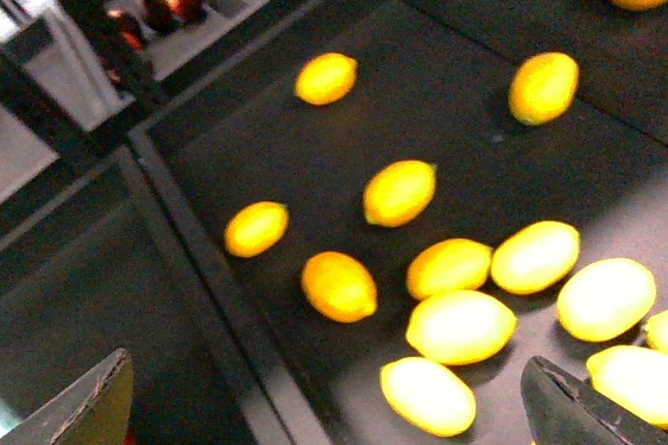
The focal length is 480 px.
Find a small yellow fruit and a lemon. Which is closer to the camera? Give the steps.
Small yellow fruit: pixel (339, 287), depth ≈ 47.7 cm
Lemon: pixel (423, 392), depth ≈ 39.7 cm
Comparison: 39.7 < 47.7
Closer: lemon
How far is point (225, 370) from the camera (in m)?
0.47
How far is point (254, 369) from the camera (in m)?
0.47
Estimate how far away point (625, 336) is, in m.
0.40
